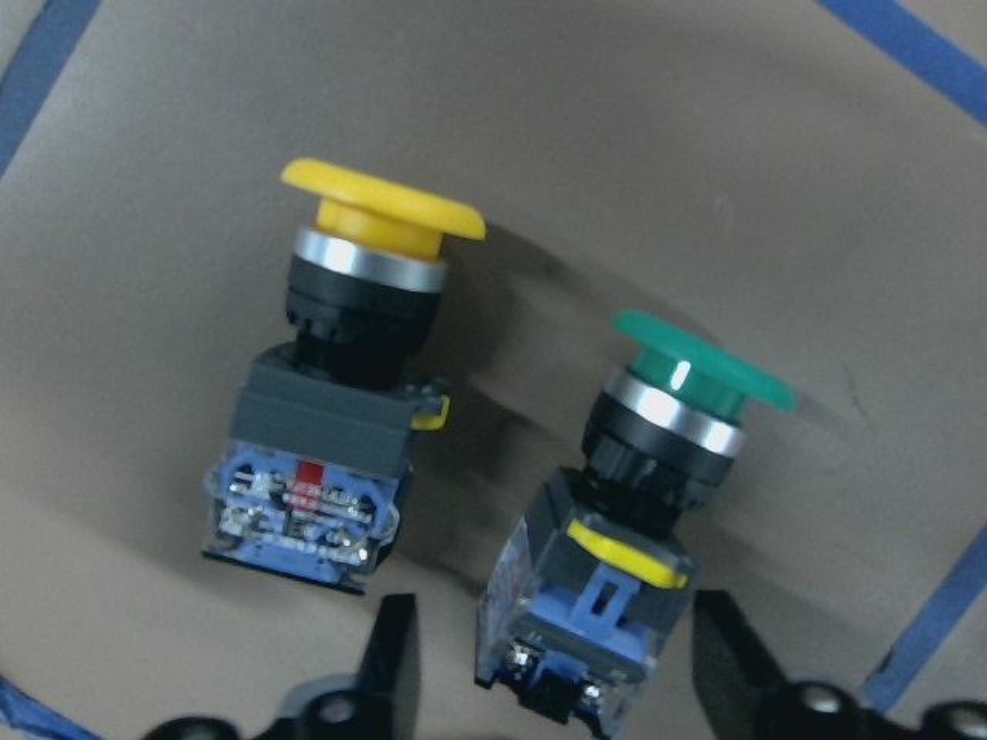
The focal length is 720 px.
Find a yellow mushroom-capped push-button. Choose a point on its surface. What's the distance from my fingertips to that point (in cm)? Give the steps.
Where the fingertips would meet: at (553, 629), depth ≈ 16.0 cm
Yellow mushroom-capped push-button: at (372, 211), depth ≈ 12.8 cm
Forward = object depth - fingertip depth = 12.8 - 16.0 = -3.2 cm
Right of the fingertips ≈ -3.5 cm
Down from the fingertips ≈ -8.6 cm
Total distance = √(forward² + right² + down²) = √((-3.2)² + (-3.5)² + (-8.6)²) = 9.8 cm
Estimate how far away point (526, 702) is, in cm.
13.6
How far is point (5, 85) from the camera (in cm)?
15.5
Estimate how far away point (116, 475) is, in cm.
16.7
